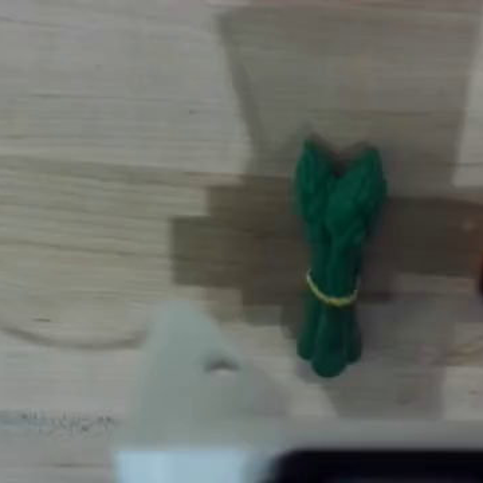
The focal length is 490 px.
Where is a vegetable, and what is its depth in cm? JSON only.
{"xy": [334, 258], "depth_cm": 17.7}
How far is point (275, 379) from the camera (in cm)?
24.0
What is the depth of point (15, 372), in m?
0.233
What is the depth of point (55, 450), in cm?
26.2
